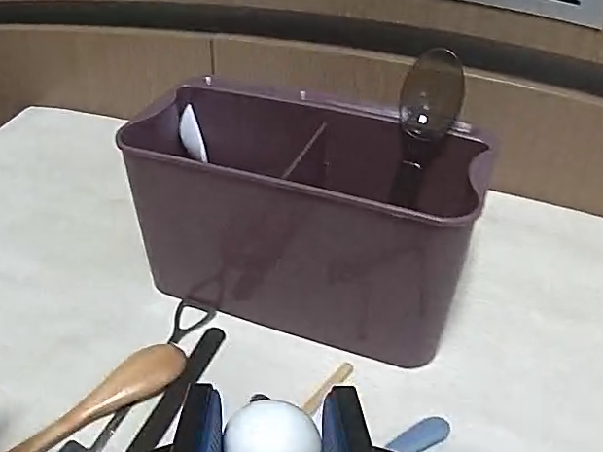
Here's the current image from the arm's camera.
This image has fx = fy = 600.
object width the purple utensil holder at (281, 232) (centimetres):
17.8
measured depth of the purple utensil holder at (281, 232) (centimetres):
29.1
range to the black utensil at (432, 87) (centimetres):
29.3
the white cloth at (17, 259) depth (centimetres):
39.7
